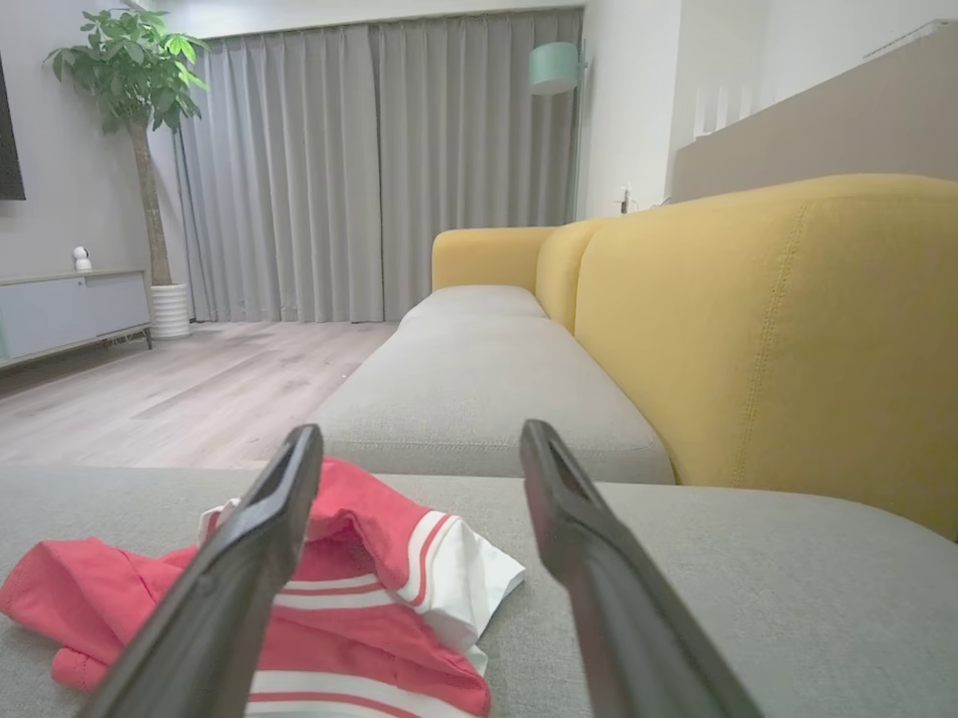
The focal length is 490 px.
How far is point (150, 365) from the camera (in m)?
2.730
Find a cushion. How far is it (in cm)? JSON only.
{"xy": [425, 415], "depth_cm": 76.5}
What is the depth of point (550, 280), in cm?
209.3
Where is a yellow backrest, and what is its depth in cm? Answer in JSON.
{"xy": [806, 307], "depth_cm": 52.9}
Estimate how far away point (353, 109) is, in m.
3.595
